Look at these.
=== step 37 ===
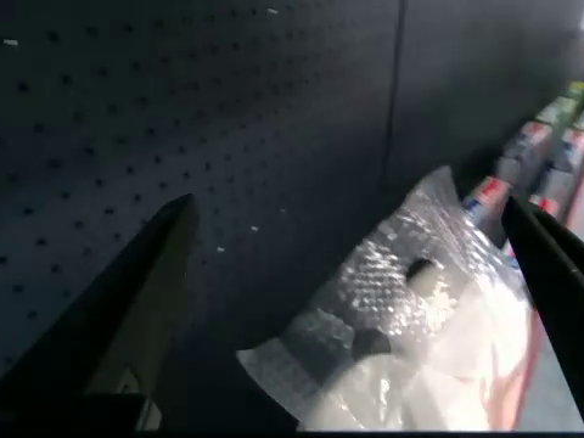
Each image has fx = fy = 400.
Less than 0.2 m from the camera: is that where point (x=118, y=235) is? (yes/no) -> No
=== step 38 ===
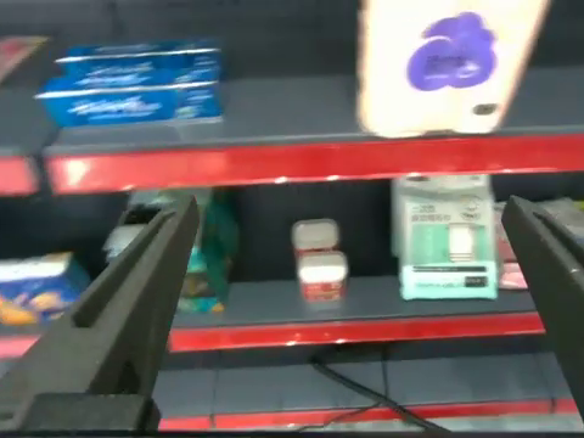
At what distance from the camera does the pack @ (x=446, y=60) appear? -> 0.36 m
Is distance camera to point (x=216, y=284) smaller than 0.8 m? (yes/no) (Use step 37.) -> Yes
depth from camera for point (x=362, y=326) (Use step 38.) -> 0.70 m
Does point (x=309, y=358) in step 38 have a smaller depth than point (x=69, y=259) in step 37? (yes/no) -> No
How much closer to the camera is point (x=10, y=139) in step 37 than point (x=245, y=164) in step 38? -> 0.14 m
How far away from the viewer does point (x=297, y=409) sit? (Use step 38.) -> 0.93 m
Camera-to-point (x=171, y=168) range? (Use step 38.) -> 0.43 m
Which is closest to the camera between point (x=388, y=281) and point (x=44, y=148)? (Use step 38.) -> Point (x=44, y=148)
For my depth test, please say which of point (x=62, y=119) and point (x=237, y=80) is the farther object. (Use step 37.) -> Point (x=237, y=80)
